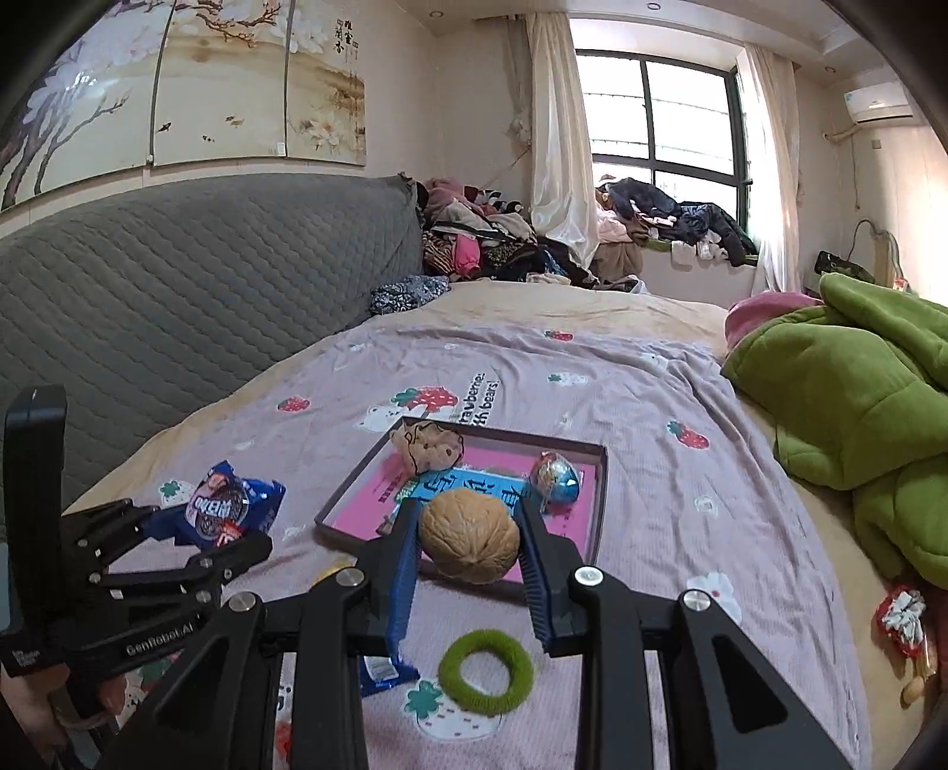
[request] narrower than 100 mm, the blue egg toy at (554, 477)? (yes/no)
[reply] Yes.
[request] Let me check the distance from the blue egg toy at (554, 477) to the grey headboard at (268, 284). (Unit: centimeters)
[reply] Roughly 94.4 cm.
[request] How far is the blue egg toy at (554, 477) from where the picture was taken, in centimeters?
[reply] Roughly 39.6 cm.
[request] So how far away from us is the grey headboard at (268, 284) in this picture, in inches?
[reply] Roughly 34.7 in.
